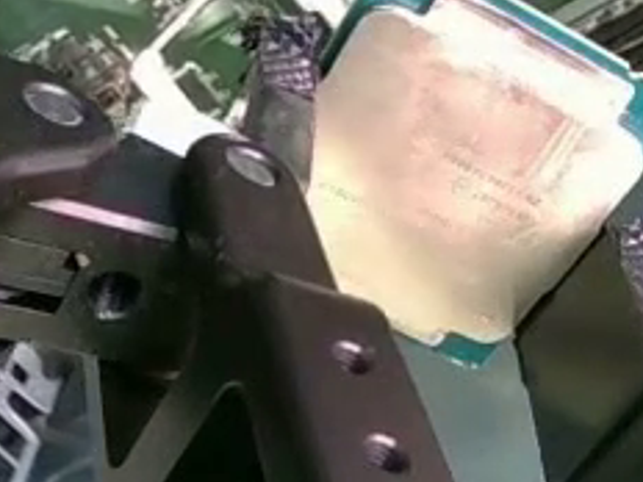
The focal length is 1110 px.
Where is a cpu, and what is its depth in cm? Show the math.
Position in the image: (500, 137)
Edges: (318, 82), (586, 239)
Size in the image = sqrt((586 - 318)^2 + (239 - 82)^2) = 311 px
True size ≈ 4.2 cm
Distance = focal length * true size / size in the image = 1110 * 4.2 / 311 = 15.0 cm
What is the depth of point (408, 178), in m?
0.144
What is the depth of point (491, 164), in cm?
14.3
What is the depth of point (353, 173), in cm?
14.4
